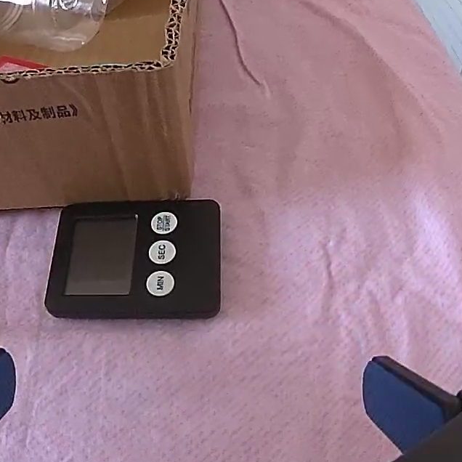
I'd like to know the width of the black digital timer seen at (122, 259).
6.9 cm
